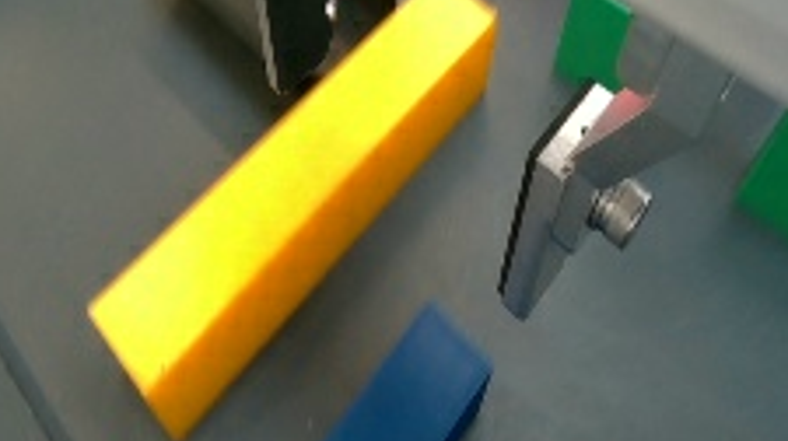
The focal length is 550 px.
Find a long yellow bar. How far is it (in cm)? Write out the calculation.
Pixel: (197, 309)
Edge pixels: (130, 377), (491, 16)
Apparent size = √((491 - 130)² + (377 - 16)²) = 511 px
True size ≈ 19.5 cm
Depth = focal length · true size / apparent size = 550 · 19.5 / 511 = 21.0 cm
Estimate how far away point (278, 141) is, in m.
0.228
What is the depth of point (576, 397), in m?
0.221
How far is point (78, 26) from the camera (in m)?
0.317
